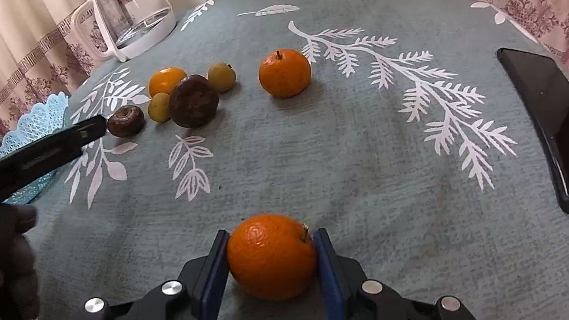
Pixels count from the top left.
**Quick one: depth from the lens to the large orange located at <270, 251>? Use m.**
0.09 m

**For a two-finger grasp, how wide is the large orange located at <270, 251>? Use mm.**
34 mm

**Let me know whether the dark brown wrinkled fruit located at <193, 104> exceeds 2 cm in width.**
yes

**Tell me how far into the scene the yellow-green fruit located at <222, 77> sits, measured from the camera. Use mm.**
227 mm

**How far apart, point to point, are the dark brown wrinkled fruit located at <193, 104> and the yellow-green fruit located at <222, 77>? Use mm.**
44 mm

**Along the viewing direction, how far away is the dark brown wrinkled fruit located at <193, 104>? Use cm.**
20 cm

